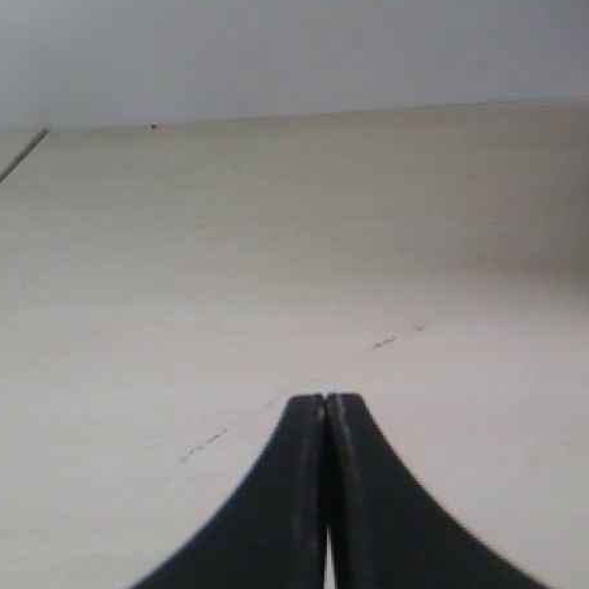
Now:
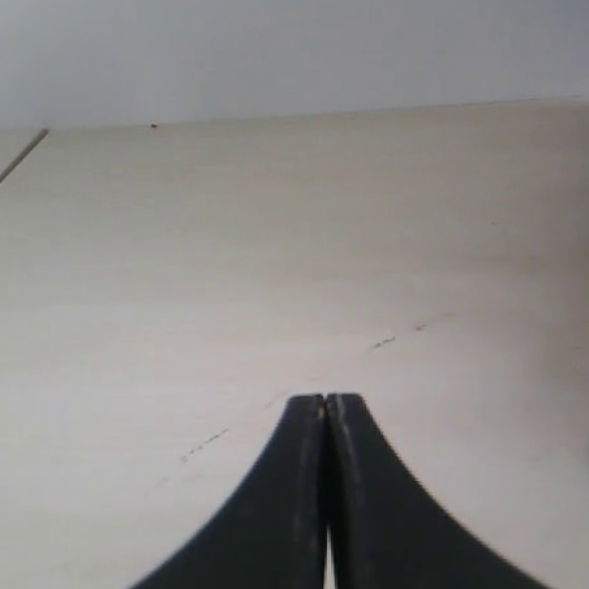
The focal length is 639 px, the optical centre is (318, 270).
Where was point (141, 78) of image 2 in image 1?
[140, 79]
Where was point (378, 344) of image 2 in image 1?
[378, 344]
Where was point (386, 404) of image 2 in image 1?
[386, 404]
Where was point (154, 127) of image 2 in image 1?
[154, 127]
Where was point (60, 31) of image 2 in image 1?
[60, 32]
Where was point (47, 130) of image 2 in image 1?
[47, 131]
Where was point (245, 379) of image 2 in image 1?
[245, 380]
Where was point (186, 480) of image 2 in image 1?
[187, 480]
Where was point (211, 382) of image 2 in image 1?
[211, 382]
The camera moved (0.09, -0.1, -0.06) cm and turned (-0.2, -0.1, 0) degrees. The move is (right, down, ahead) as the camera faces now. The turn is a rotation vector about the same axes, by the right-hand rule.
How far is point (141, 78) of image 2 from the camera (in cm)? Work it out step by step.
Same point in image 1: (140, 79)
Lens distortion: small
With the camera's turn undone = (140, 79) rotated by (0.2, 0.1, 0) degrees = (141, 77)
Shift in y = 77 - 78 = -1 px, too small to triangulate
Depth by eye ~ 63.4 cm
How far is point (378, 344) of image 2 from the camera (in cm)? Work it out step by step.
Same point in image 1: (378, 344)
Lens distortion: small
With the camera's turn undone = (378, 344) rotated by (0.2, 0.1, 0) degrees = (379, 342)
Shift in y = 342 - 344 = -2 px, too small to triangulate
Depth by eye ~ 37.1 cm
